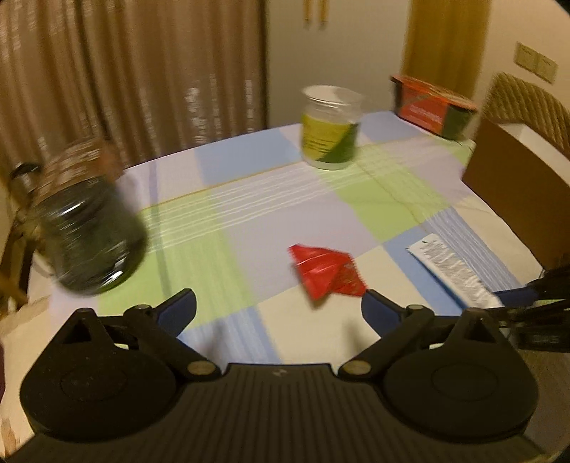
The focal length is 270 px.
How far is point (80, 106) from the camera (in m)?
0.805
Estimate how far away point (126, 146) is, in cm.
107.3
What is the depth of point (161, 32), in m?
0.832
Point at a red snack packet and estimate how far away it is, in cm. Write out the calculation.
Location: (325, 270)
Edge pixels: (302, 281), (352, 260)
Apparent span = √((352 − 302)² + (281 − 260)²) = 54 px
Physical span ≈ 4.6 cm
Depth = focal length × physical span / apparent span = 270 × 4.6 / 54 = 23.0 cm
